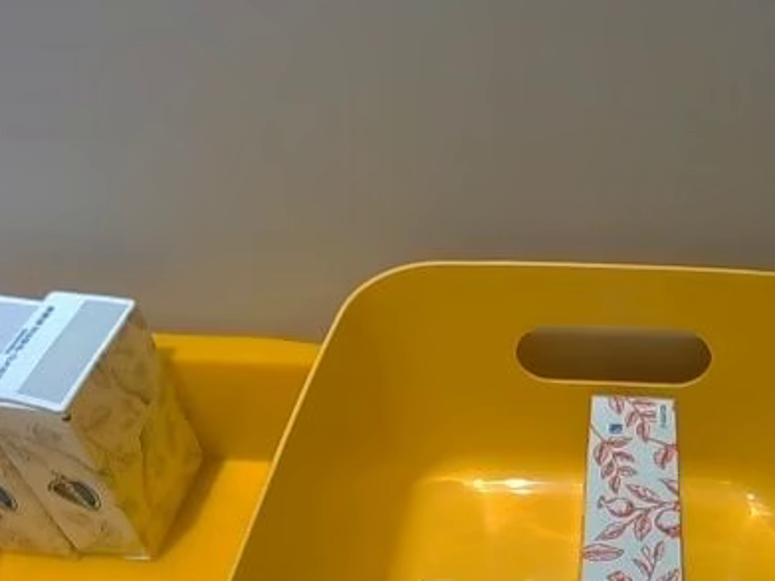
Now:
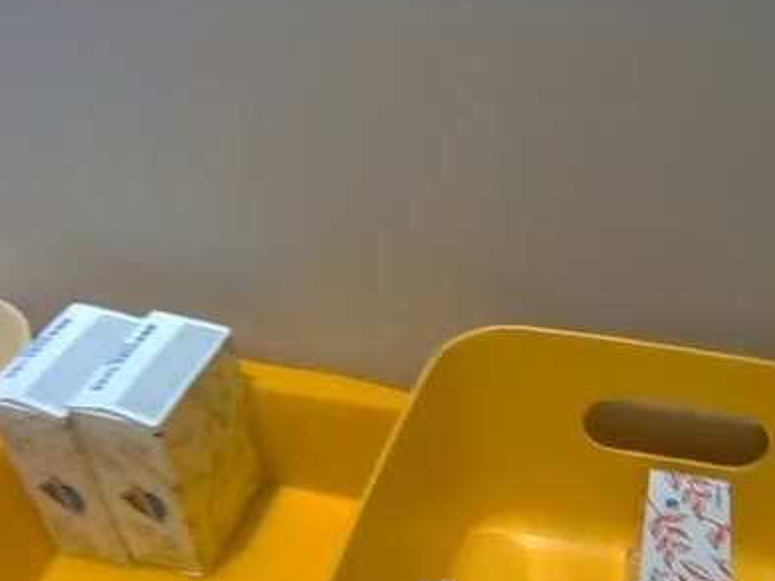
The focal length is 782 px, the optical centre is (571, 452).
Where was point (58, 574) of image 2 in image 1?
[2, 575]
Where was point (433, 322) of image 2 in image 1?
[347, 269]
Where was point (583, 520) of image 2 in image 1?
[535, 457]
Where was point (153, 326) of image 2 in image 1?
[52, 307]
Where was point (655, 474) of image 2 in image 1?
[597, 401]
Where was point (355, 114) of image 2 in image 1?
[219, 50]
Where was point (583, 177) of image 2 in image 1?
[472, 92]
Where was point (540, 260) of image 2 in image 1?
[444, 189]
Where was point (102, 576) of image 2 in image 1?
[48, 571]
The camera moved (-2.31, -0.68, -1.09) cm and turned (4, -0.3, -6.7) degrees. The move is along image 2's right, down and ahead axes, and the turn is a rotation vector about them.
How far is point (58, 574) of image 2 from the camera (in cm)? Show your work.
Match in image 1: (2, 575)
Lens distortion: too large to triangulate
Estimated depth ≈ 34.6 cm
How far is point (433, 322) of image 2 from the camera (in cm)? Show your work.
Match in image 1: (347, 269)
Lens distortion: small
Corrected for the turn = (347, 269) rotated by (-4, 0.3, 6.7) degrees = (374, 302)
Shift in x = 374 - 433 = -59 px
Pixels from centre = 374 - 571 = -197 px
Depth = (focal length · move right - pixels from centre · move ahead) / shift = (782 · (-2.31) - (-197) · (-1.09)) / (-59) = (-1806.42 - 214.73) / (-59) = -2021.15 / (-59) = 34.3 cm
